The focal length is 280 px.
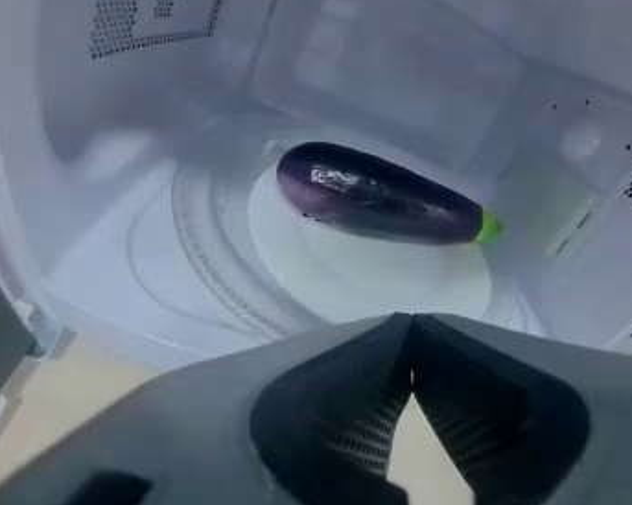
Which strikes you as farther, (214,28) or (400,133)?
(400,133)

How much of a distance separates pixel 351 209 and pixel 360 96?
0.176 meters

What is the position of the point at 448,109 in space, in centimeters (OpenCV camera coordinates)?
(13.7, -15.1, 24.6)

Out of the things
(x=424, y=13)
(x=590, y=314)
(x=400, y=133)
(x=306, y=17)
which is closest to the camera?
(x=590, y=314)

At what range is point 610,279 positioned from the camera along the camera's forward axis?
0.377ft

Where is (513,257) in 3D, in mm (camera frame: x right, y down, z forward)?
(166, 12, 203)

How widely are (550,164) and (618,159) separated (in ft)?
0.210

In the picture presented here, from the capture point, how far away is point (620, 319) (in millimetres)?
108

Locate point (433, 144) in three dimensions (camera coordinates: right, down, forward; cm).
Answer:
(12.7, -11.8, 27.2)

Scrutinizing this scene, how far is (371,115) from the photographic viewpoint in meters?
0.266

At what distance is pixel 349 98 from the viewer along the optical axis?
0.259 meters

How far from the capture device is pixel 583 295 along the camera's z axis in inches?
5.31

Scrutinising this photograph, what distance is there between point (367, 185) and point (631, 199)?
171 millimetres

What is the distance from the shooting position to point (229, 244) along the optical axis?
0.158 m

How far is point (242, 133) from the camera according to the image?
219mm

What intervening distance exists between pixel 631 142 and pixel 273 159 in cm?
26.4

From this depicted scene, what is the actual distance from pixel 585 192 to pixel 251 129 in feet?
0.895

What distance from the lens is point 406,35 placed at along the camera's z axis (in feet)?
0.683

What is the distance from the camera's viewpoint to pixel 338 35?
223 mm

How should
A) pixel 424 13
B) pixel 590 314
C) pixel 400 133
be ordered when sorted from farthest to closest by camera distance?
pixel 400 133, pixel 424 13, pixel 590 314

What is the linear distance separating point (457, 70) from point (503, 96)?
6.3cm

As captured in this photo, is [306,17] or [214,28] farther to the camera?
[306,17]

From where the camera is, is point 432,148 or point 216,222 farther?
point 432,148
